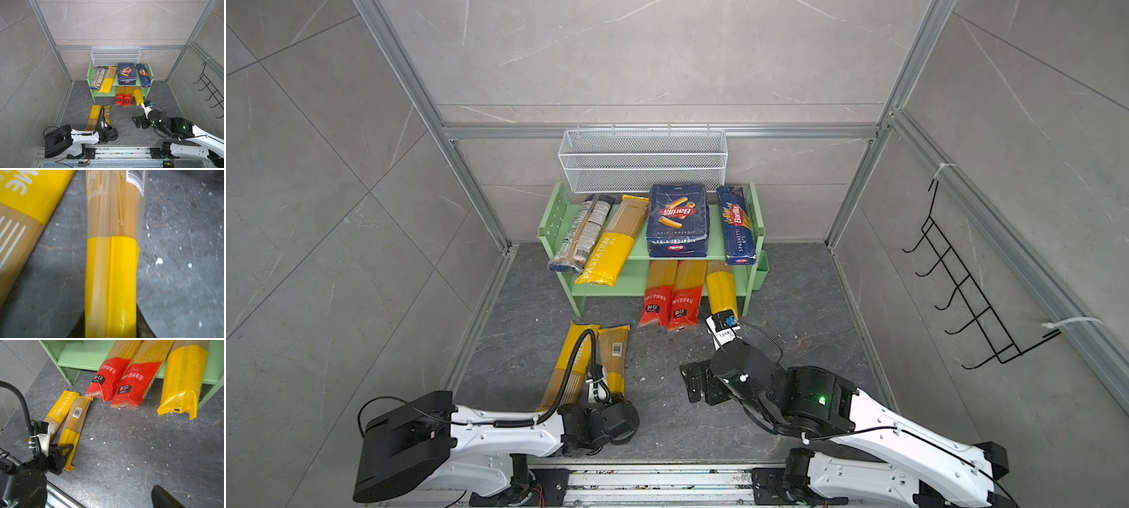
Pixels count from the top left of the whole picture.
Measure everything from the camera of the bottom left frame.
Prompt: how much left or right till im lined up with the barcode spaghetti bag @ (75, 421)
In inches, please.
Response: Left: 4.0 in

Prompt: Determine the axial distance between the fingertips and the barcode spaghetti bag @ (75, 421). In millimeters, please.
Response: About 318 mm

